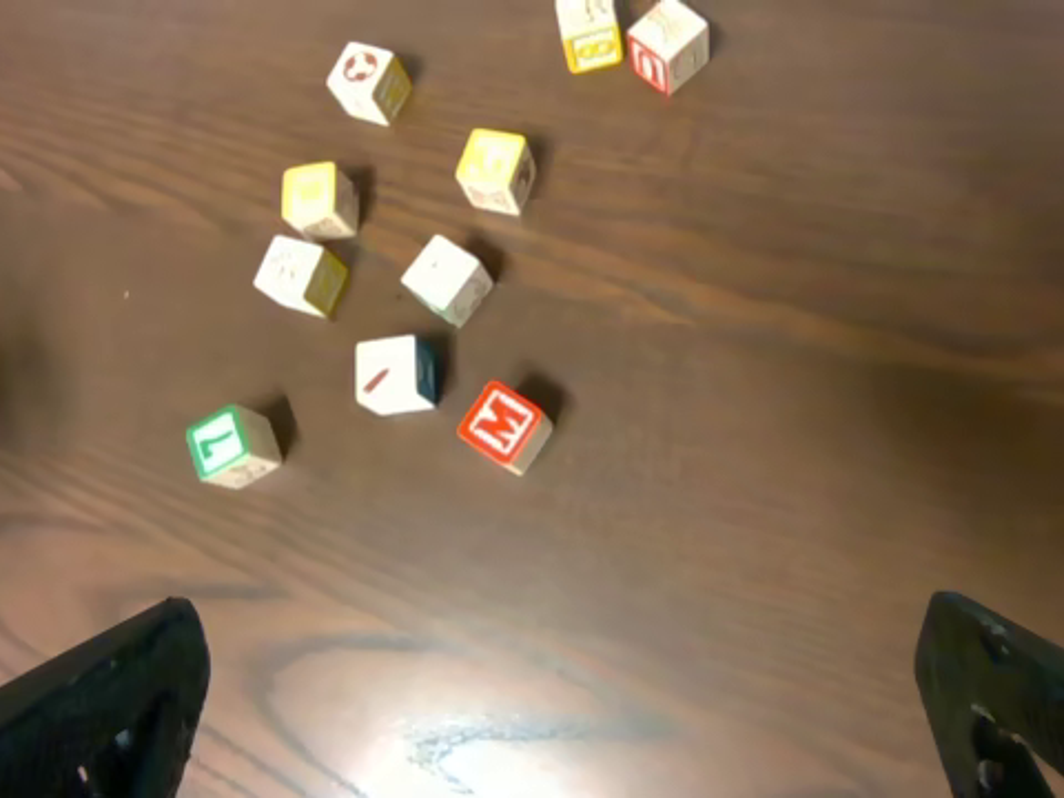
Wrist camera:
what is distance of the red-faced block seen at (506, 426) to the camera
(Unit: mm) I'd estimate 326 mm.
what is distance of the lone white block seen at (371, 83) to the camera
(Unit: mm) I'd estimate 388 mm.
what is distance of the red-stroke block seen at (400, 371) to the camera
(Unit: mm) I'd estimate 345 mm.
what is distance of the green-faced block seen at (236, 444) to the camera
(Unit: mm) I'd estimate 351 mm.
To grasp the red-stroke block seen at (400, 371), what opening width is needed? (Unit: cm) Something like 4.0 cm.
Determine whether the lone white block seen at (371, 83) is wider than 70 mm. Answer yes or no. no
